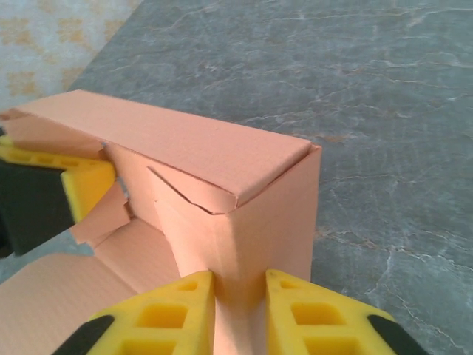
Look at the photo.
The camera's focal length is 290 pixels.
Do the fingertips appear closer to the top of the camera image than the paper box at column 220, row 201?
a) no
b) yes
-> a)
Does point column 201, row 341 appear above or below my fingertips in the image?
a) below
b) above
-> a)
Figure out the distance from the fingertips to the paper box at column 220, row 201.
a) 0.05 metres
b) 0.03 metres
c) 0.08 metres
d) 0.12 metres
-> b)
